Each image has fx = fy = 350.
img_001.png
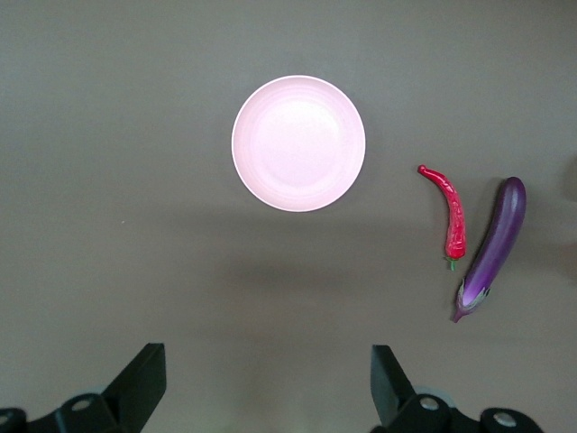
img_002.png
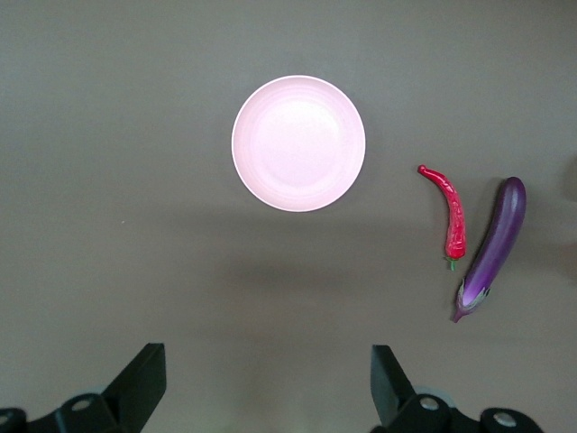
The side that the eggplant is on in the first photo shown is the right.
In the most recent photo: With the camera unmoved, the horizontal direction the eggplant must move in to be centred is left.
